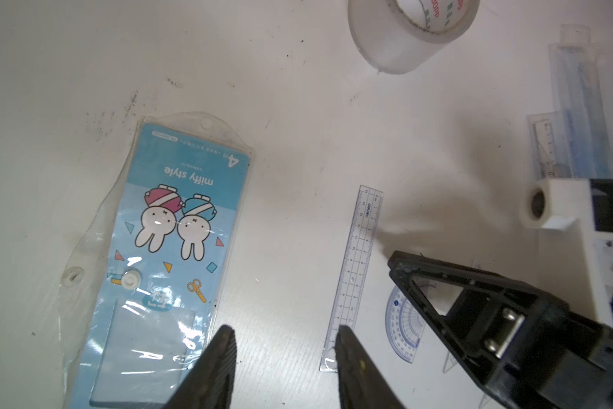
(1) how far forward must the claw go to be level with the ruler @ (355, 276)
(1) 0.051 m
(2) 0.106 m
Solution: 2
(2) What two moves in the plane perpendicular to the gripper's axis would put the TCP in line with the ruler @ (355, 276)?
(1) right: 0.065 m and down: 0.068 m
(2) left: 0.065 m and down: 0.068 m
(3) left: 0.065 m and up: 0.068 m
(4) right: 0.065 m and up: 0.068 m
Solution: 1
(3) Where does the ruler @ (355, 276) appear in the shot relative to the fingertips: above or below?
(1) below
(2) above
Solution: 2
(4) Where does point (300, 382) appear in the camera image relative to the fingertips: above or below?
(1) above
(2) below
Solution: 2
